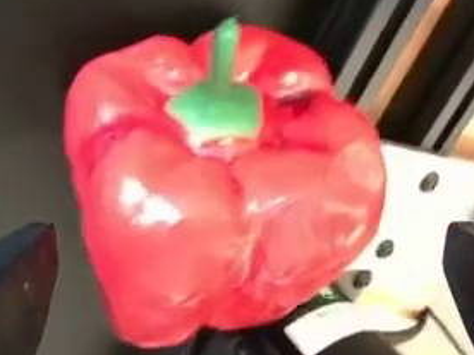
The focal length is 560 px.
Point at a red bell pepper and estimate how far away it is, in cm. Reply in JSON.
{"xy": [222, 201], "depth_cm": 10.2}
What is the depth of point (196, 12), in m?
0.139
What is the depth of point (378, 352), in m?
0.164
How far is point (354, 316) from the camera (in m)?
0.174
